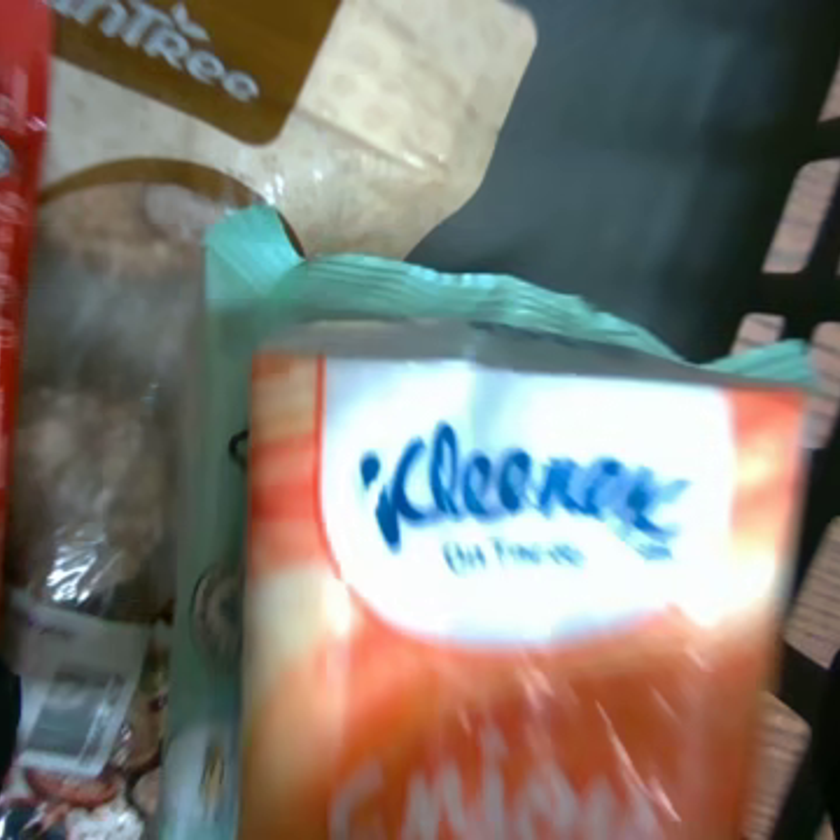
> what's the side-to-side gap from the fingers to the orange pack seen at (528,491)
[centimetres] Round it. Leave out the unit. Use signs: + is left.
-1
